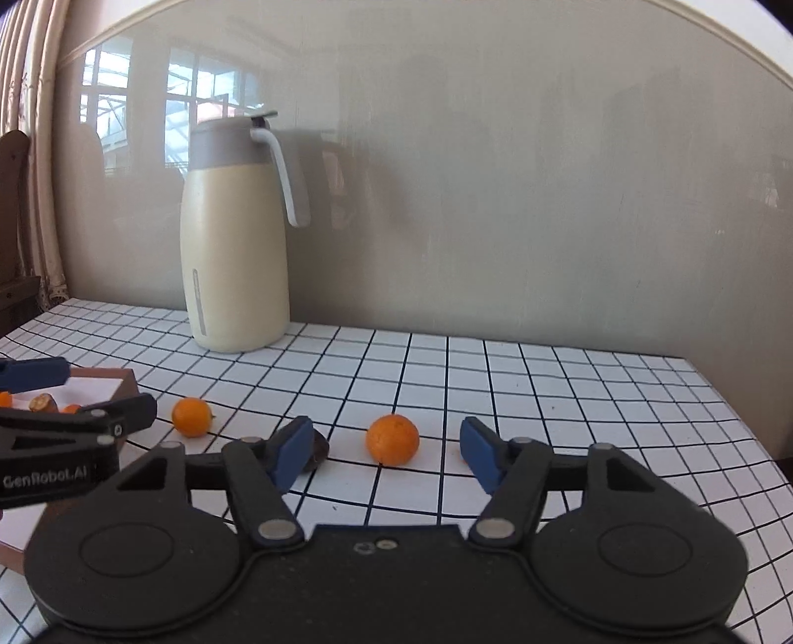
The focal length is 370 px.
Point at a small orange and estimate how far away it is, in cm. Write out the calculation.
Location: (392, 437)
Edge pixels: (374, 422), (411, 458)
Size in the image = sqrt((411 - 374)^2 + (458 - 422)^2) = 52 px
Actual size: about 3.8 cm
Depth = focal length * actual size / size in the image = 370 * 3.8 / 52 = 27.0 cm
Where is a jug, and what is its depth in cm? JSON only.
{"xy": [241, 186], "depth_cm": 34.8}
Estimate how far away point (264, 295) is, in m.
0.407
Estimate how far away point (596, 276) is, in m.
0.444
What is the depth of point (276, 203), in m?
0.389
